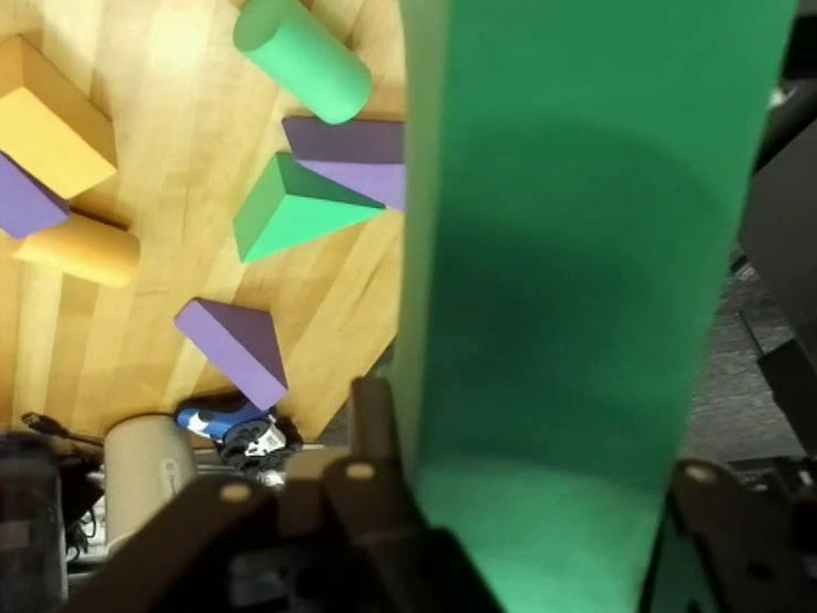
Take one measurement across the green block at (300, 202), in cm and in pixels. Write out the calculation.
Physical size ~ 5.8 cm
Endpoints: (282, 152), (314, 238)
Size in the image = sqrt((314 - 282)**2 + (238 - 152)**2) = 92 px
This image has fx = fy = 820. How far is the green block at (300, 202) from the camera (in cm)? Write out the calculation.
Depth = focal length * physical size / size in the image = 820 * 5.8 / 92 = 51.7 cm
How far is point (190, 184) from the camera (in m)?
0.530
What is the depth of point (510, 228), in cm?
10.5
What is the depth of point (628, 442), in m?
0.121
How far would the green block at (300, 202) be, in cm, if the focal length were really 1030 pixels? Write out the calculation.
Depth = focal length * physical size / size in the image = 1030 * 5.8 / 92 = 64.9 cm
